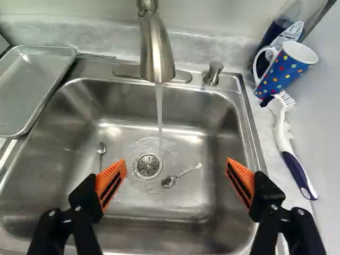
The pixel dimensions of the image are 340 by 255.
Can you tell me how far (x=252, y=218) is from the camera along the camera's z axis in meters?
0.119

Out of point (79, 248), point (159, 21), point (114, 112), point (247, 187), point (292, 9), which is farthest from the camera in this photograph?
point (114, 112)

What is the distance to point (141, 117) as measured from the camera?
52.3cm

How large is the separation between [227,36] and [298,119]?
0.318 metres

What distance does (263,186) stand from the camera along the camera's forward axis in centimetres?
11.5

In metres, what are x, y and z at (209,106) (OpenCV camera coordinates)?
(0.122, -0.093, 0.445)

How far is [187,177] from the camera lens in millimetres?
491

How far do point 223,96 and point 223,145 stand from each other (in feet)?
0.525

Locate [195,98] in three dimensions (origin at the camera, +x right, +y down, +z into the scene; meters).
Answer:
(0.069, -0.117, 0.432)

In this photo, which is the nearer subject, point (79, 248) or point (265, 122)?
point (79, 248)

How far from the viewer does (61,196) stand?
400 millimetres

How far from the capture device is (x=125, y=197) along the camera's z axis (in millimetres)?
449

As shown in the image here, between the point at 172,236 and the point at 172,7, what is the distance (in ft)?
2.083

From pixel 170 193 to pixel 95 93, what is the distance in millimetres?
440

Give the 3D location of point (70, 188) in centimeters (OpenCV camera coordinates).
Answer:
(-35.4, 18.7, 42.6)

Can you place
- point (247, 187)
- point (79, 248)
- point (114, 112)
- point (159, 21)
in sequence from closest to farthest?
point (79, 248) → point (247, 187) → point (159, 21) → point (114, 112)

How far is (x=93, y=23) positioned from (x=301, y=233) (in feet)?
1.941

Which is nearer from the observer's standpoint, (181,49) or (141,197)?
(181,49)

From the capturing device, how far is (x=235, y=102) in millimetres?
395

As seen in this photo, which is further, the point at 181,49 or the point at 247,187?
the point at 181,49

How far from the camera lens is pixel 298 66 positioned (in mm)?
292

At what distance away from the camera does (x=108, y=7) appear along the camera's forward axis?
0.350m

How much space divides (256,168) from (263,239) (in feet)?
0.868
